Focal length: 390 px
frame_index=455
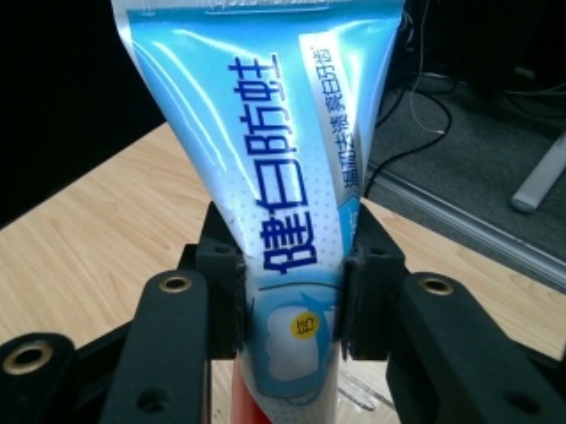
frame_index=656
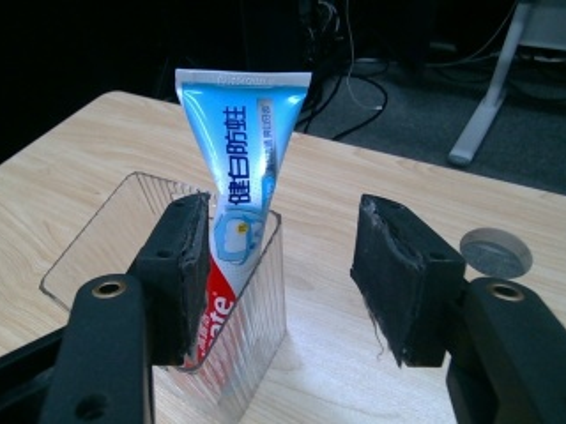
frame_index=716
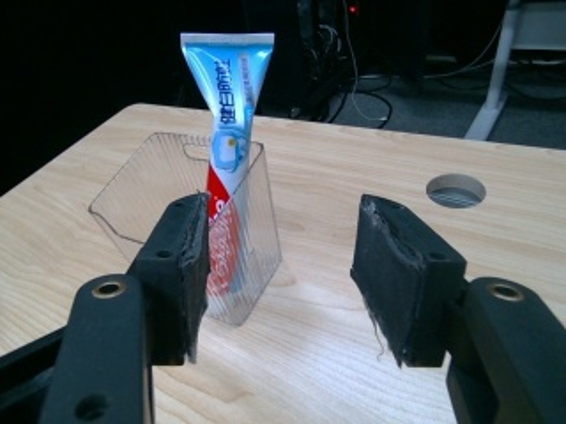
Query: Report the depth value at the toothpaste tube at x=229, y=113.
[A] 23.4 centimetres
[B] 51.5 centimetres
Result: A
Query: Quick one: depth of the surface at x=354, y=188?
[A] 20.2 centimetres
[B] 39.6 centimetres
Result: B
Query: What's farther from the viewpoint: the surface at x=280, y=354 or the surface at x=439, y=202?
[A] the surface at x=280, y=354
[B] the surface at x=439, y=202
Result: B
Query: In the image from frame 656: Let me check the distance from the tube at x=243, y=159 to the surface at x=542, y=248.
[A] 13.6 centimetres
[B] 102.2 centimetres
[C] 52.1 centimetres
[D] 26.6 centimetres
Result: D
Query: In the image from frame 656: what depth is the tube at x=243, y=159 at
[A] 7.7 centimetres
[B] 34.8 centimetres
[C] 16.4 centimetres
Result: C
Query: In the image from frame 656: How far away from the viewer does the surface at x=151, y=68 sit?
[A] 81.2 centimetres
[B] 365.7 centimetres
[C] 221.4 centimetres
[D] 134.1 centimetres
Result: D
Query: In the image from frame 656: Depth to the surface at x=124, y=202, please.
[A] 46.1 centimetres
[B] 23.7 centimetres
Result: B
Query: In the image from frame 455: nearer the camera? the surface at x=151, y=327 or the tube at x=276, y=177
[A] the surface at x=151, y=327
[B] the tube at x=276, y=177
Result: A
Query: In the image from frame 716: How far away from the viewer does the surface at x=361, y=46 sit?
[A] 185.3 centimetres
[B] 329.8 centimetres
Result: A
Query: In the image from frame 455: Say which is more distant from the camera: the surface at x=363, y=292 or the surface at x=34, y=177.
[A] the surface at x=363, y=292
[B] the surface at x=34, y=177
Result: B
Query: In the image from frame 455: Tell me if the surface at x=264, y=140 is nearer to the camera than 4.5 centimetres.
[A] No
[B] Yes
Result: A
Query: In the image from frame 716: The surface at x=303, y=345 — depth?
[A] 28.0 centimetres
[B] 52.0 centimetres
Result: A
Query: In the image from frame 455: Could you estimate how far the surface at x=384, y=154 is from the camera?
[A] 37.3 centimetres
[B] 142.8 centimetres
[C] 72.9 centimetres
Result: B
